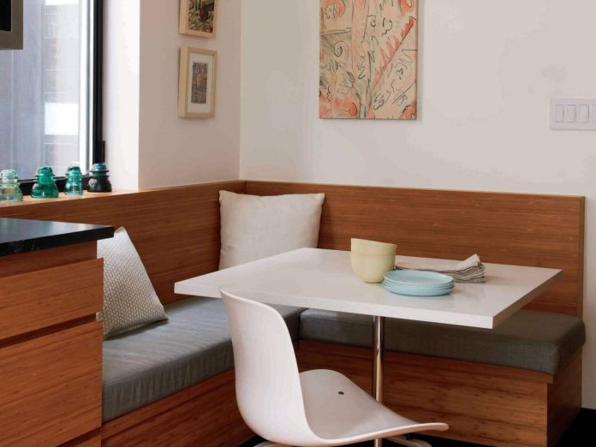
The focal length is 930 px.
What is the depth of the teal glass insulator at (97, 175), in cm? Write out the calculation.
Endpoints: (99, 162), (99, 192)
Real span ≈ 11.2 cm
Span in pixels = 192 - 162 = 30 px
Depth = focal length · real span / span in pixels = 930 · 11.2 / 30 = 347.2 cm
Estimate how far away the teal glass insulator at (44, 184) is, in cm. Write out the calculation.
Endpoints: (45, 166), (45, 198)
Real span ≈ 10.9 cm
Span in pixels = 198 - 166 = 32 px
Depth = focal length · real span / span in pixels = 930 · 10.9 / 32 = 316.8 cm
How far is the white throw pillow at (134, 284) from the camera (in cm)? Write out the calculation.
Endpoints: (116, 229), (149, 326)
Real span ≈ 32.8 cm
Span in pixels = √((149 - 116)² + (326 - 229)²) = 102 px
Depth = focal length · real span / span in pixels = 930 · 32.8 / 102 = 299.1 cm
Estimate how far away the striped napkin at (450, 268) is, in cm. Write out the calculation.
Endpoints: (395, 267), (485, 267)
Real span ≈ 25.6 cm
Span in pixels = 485 - 395 = 90 px
Depth = focal length · real span / span in pixels = 930 · 25.6 / 90 = 264.5 cm
